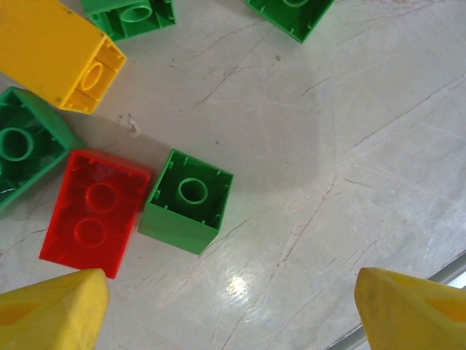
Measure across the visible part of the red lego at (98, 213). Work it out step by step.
Real size: about 3.2 cm
Edges: (56, 200), (134, 224)
Apparent size = sqrt((134 - 56)^2 + (224 - 200)^2) = 82 px
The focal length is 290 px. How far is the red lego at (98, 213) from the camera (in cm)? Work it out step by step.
Distance = focal length * real size / apparent size = 290 * 3.2 / 82 = 11.3 cm
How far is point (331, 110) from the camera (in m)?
0.146
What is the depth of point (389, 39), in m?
0.144
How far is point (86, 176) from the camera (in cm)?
11.7
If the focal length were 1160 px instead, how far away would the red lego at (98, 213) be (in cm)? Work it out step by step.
Distance = focal length * real size / apparent size = 1160 * 3.2 / 82 = 45.3 cm
